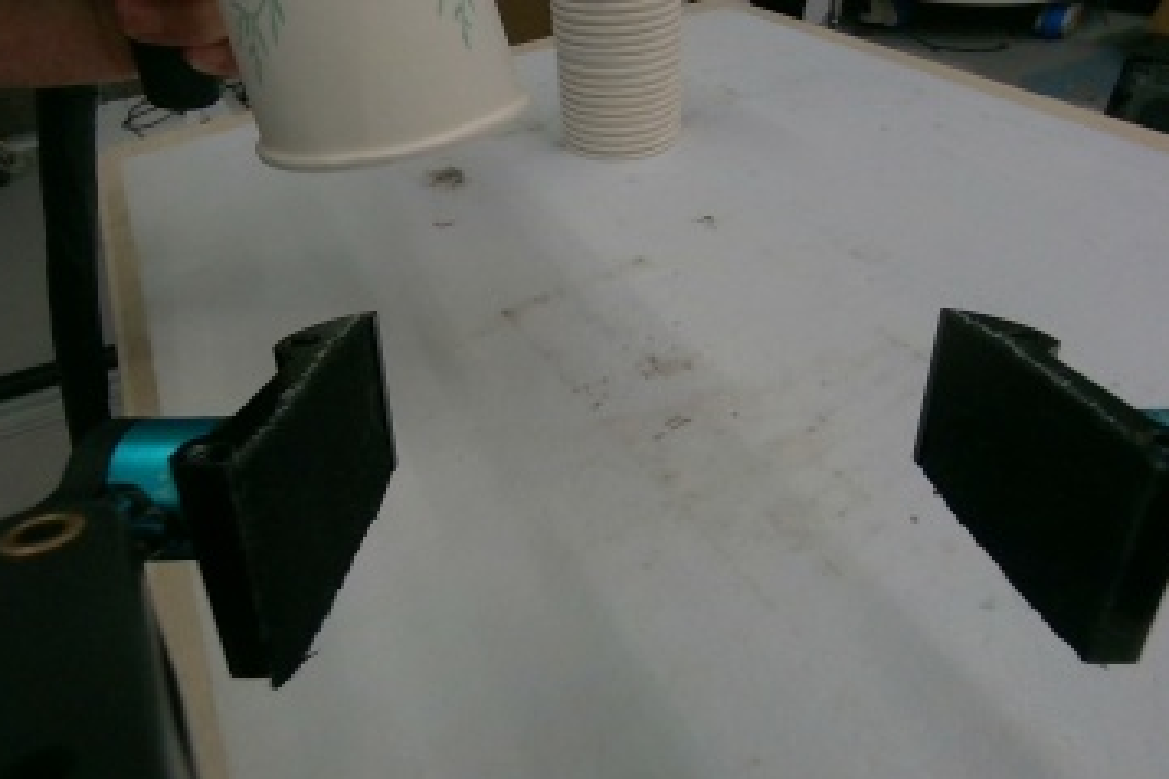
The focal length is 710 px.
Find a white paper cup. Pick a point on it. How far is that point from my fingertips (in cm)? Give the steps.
Where the fingertips would meet: at (654, 446), depth ≈ 11.2 cm
White paper cup: at (381, 76), depth ≈ 14.9 cm
Ahead = object depth - fingertip depth = 14.9 - 11.2 = 3.7 cm
Right of the fingertips ≈ -5.4 cm
Down from the fingertips ≈ -7.5 cm
Distance = √(ahead² + right² + down²) = √(3.7² + (-5.4)² + (-7.5)²) = 10.0 cm
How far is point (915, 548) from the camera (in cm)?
20.9
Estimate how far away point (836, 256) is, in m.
0.33
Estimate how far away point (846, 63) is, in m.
0.51
